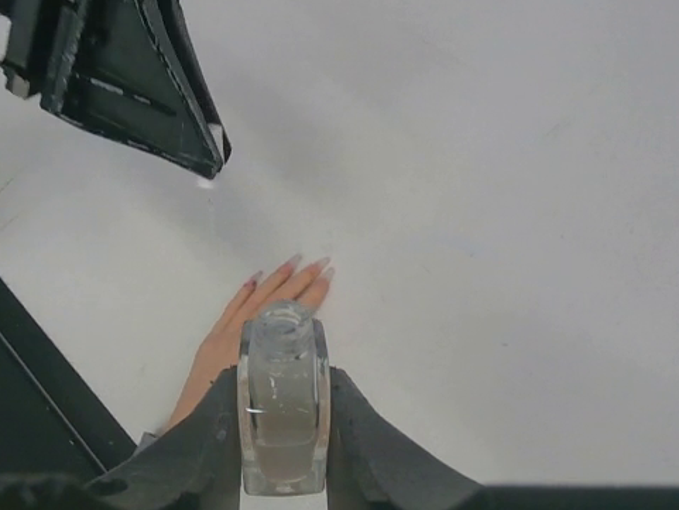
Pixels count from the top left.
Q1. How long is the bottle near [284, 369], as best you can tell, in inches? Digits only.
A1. 1.8

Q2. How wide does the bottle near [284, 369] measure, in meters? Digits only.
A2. 0.019

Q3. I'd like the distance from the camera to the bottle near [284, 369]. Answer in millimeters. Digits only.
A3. 117

